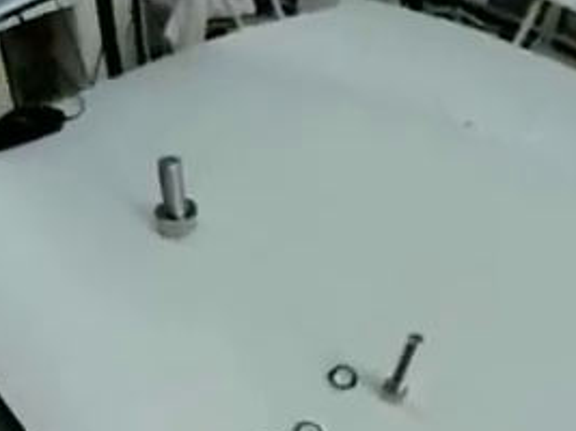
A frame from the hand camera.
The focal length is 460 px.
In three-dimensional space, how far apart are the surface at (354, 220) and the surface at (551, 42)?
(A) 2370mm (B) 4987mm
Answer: B
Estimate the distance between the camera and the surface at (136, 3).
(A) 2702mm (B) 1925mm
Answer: B
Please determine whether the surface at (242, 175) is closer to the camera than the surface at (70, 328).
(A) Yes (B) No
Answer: B
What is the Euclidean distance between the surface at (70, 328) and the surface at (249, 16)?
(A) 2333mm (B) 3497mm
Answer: A
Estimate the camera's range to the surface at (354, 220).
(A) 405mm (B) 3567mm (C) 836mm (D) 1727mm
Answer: A
